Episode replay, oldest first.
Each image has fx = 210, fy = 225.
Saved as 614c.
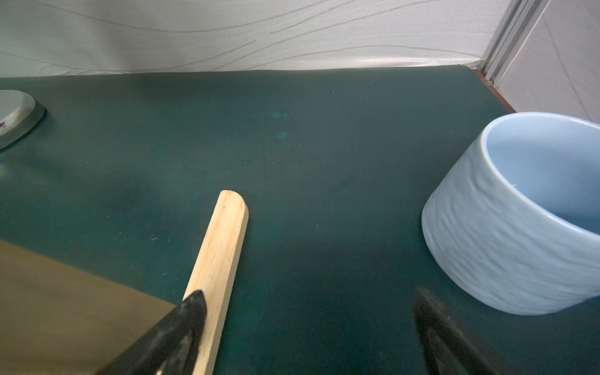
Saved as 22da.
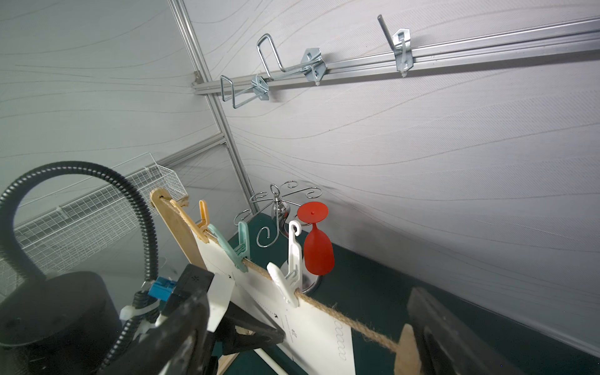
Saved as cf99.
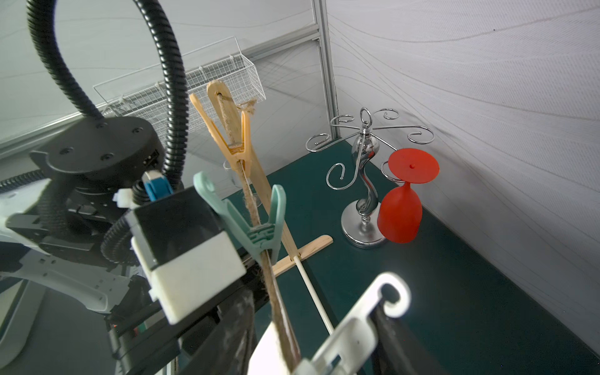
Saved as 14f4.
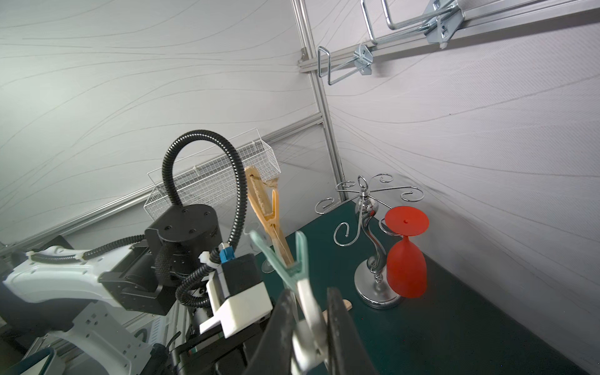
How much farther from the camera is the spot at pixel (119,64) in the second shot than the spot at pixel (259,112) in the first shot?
26.1 cm.
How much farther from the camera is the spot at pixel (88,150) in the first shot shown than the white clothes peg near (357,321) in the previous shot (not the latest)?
20.8 cm.
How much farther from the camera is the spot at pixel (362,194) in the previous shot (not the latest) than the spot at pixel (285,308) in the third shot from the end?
49.4 cm.
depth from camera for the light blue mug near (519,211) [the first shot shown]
10.9 cm.
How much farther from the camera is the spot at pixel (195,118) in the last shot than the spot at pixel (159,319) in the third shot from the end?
45.3 cm.
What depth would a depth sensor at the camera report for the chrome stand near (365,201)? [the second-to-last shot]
55.5 cm.
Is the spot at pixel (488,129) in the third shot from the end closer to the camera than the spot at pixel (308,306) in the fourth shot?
No.
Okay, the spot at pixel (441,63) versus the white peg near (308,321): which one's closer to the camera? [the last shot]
The white peg near (308,321).
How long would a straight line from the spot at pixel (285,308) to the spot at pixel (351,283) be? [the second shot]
51.3 cm.
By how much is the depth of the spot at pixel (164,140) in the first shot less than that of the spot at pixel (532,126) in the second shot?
4.4 cm.
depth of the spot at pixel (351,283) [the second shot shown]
67.7 cm.
